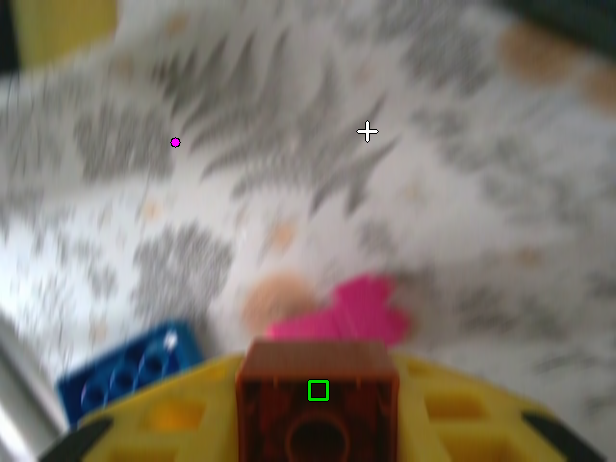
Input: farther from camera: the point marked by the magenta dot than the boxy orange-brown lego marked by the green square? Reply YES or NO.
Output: YES
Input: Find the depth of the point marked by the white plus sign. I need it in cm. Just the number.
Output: 20.4
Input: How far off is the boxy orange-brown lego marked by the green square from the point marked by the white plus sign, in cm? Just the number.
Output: 15.9
